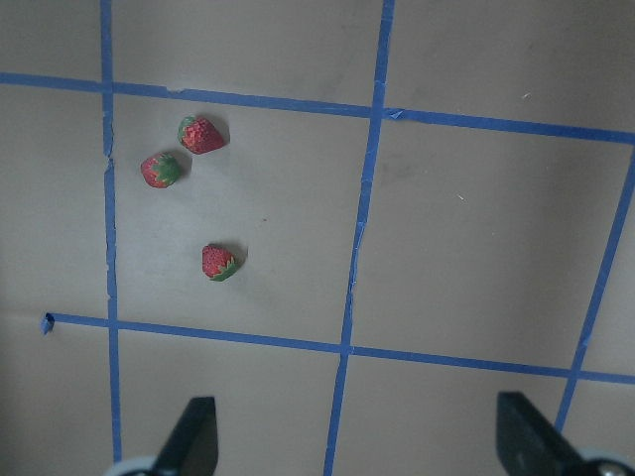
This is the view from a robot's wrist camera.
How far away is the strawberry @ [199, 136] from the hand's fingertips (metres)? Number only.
0.300

